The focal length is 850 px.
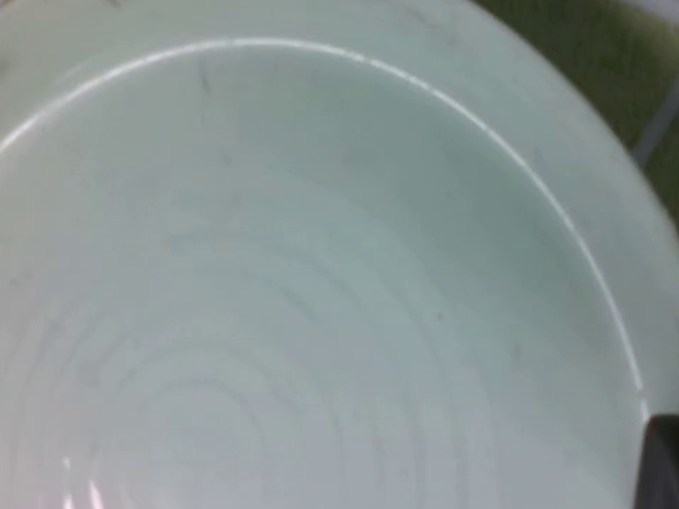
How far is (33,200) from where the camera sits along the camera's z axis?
17.9 centimetres

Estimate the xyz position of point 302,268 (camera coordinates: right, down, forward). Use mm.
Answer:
(-7, 3, 152)

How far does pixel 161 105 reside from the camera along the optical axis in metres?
0.168

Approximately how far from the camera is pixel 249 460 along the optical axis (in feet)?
0.502

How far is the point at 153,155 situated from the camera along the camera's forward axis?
16.8 centimetres

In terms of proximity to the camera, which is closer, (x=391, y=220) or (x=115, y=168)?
(x=391, y=220)

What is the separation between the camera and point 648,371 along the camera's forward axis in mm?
125

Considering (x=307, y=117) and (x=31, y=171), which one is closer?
(x=307, y=117)

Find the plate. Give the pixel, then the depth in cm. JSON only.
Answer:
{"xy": [275, 320], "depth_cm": 15.4}

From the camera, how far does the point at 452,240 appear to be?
0.465 feet

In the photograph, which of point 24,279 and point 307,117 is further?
point 24,279

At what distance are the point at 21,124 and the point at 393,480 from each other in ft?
0.351

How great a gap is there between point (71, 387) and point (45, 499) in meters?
0.022

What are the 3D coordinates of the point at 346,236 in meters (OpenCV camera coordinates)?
(0.001, -0.003, 0.150)

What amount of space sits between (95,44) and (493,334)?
97 mm

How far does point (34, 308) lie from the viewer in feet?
0.577

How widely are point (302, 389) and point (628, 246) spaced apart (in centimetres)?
6.0

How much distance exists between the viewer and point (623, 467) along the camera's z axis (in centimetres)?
12.7
